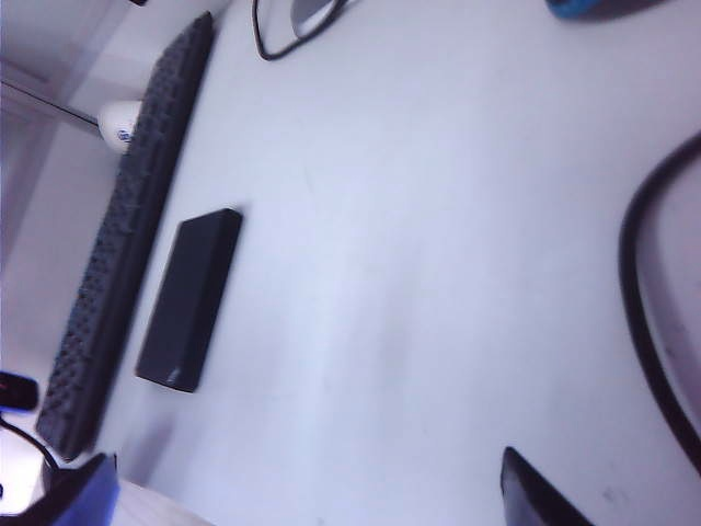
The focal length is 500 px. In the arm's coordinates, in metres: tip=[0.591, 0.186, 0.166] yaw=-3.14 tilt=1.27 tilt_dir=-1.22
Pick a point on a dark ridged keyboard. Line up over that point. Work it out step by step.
Dark ridged keyboard: pixel (89, 356)
Where the gripper would land: (528, 499)
Error right in the picture ≈ -0.375 m
Error up in the picture ≈ 0.137 m
Picture right, in the arm's axes = (cos(yaw), sin(yaw)) = (cos(-3.14), sin(-3.14)) = (-1.000, -0.002)
Picture up, in the arm's axes = (-sin(yaw), cos(yaw)) = (0.002, -1.000)
Move = error right × picture right + error up × picture up = -0.375 × (-1.000, -0.002) + 0.137 × (0.002, -1.000) = (0.375, -0.136) m
Goal = tip + move = (0.591, 0.186) + (0.375, -0.136) = (0.966, 0.050) m
Distance to move = √(0.375² + (-0.136)²) = 0.399 m
Lined up before the move (within 0.02 m)? 0.399 ≥ 0.02, so no
